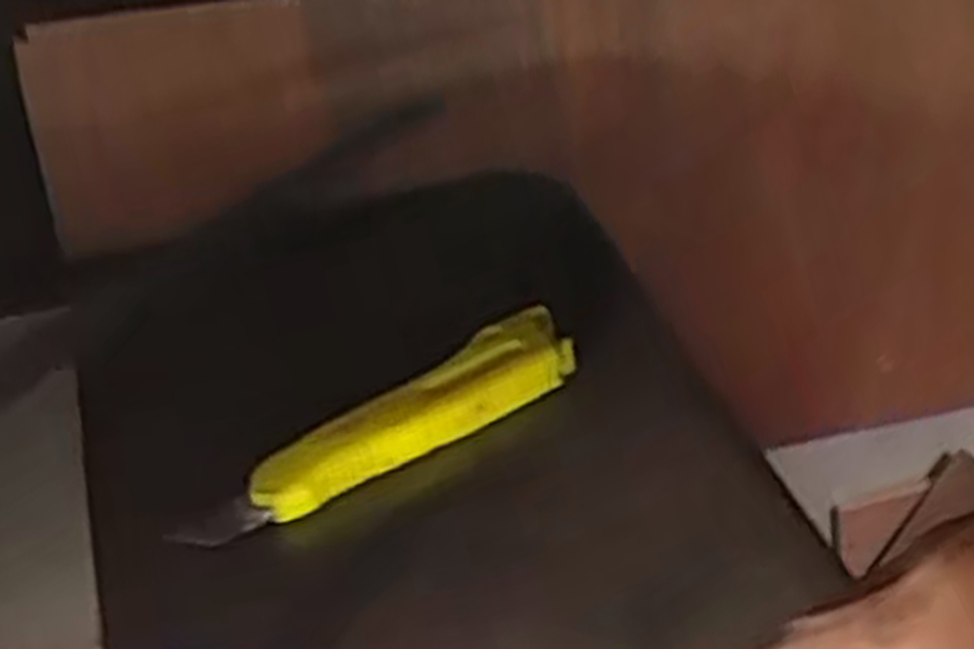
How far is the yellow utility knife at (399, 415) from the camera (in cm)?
47.0
